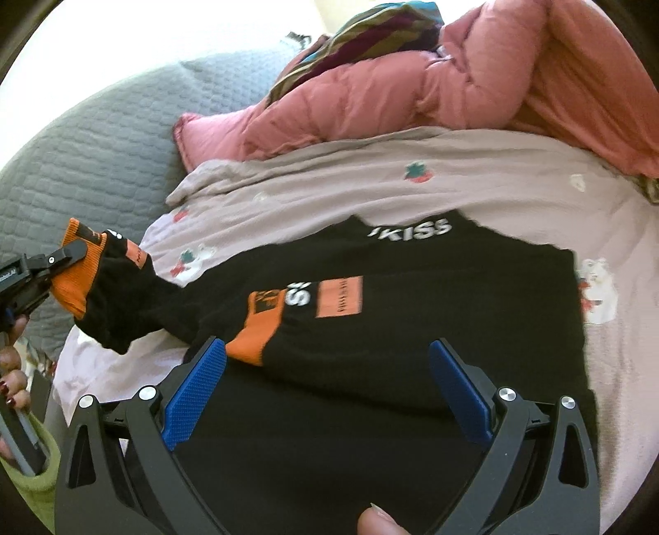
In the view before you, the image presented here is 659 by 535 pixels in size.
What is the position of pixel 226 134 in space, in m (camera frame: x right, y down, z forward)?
(-0.311, -0.422, 0.656)

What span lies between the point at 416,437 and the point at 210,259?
1.250 feet

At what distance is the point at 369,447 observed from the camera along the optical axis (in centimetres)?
13.6

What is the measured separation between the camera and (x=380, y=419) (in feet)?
0.493

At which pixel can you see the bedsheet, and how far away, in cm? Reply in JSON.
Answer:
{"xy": [515, 165], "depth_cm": 30.1}

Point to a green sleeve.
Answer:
[41, 496]

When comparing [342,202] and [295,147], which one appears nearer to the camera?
[342,202]

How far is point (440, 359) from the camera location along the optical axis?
3.79 inches

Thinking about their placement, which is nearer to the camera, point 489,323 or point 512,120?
point 489,323

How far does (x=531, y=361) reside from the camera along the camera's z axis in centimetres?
13.6

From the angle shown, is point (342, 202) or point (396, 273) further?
point (342, 202)

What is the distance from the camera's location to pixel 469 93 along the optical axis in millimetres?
303

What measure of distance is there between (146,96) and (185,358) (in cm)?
91.3

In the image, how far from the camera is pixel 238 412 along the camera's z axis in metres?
0.177

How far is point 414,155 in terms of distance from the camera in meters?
0.396

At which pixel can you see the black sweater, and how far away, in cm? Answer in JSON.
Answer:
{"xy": [453, 288], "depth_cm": 20.7}

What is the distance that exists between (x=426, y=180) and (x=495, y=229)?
0.139 meters

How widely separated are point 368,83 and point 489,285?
1.418ft

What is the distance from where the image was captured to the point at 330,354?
18.9 cm

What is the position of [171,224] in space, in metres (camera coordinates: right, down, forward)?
(-0.408, -0.122, 0.563)
